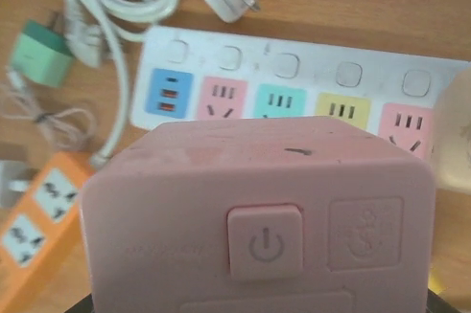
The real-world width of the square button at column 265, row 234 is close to 1.2 centimetres.
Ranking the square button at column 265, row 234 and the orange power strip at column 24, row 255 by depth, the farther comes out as the orange power strip.
